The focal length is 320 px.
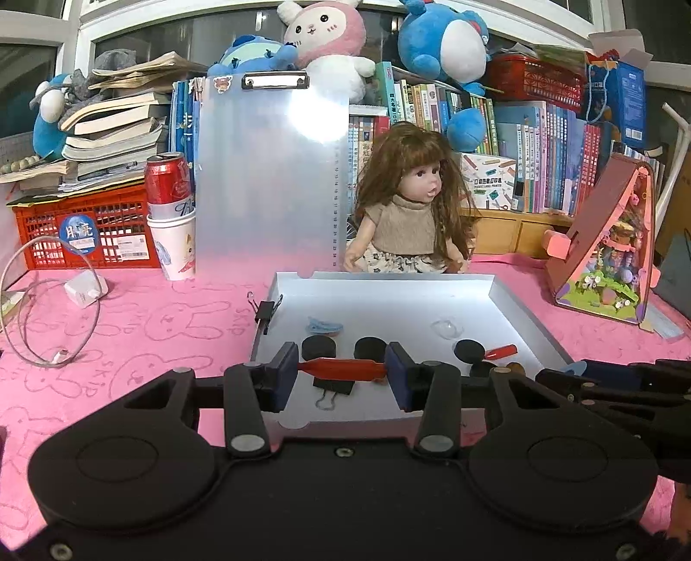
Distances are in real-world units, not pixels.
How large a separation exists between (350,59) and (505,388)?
58.1cm

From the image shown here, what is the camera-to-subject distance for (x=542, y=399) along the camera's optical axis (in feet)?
0.24

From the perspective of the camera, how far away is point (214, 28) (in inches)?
21.45

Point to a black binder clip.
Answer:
[332,386]

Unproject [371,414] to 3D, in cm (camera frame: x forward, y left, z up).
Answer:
(24.8, -2.2, -11.8)

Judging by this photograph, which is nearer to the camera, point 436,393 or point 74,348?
point 436,393

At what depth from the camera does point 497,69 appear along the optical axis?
1.748 ft

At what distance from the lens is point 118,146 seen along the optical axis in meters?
0.38

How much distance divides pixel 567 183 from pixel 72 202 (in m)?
0.98

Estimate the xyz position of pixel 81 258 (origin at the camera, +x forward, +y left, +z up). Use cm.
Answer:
(45.6, 49.1, 2.6)

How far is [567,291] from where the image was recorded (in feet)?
1.32

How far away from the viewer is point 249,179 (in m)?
0.44

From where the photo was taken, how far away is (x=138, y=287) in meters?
0.41

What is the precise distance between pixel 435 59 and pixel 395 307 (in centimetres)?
42.9

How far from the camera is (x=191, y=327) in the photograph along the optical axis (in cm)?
34.1

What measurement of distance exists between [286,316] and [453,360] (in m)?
0.19

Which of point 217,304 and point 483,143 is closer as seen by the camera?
point 217,304

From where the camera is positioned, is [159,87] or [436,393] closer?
[436,393]
